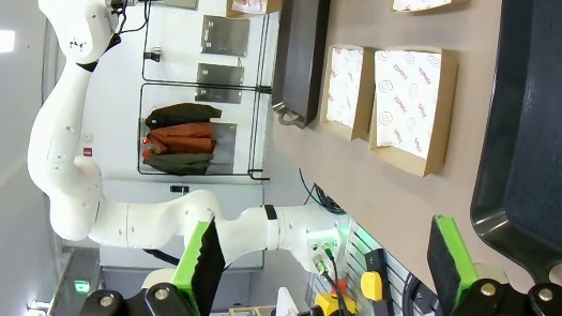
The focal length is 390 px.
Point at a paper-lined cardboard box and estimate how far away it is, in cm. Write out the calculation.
Position in the image: (361, 109)
Opposite edges: (342, 136), (354, 46)
Size in the image = sqrt((354 - 342)**2 + (136 - 46)**2) = 91 px
Real size ~ 15.0 cm
Distance = focal length * real size / size in the image = 390 * 15.0 / 91 = 64.3 cm
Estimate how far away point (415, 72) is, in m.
0.47
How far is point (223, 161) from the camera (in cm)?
426.8
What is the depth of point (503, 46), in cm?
31.9
